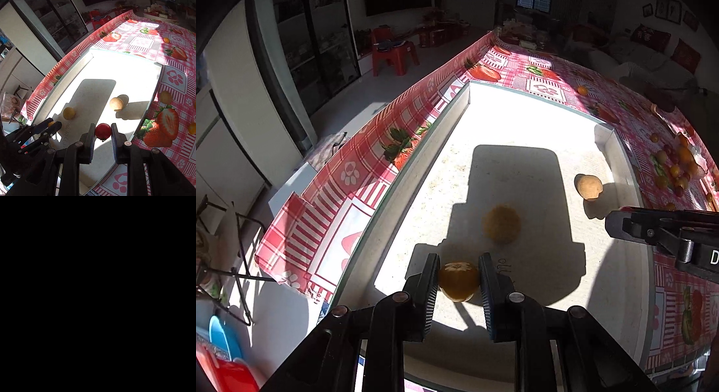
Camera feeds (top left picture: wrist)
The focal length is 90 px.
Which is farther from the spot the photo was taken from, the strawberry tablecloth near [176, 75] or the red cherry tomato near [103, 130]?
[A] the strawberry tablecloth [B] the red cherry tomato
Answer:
[A] the strawberry tablecloth
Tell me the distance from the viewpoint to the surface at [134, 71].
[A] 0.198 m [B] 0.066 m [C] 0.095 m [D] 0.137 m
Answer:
[A] 0.198 m
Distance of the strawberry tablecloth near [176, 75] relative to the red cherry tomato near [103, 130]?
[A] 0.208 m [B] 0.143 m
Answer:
[A] 0.208 m
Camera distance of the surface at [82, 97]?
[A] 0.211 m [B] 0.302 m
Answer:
[A] 0.211 m
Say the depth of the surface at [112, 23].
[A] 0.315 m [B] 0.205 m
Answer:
[A] 0.315 m
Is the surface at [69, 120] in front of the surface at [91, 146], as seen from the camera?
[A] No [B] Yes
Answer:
[A] No
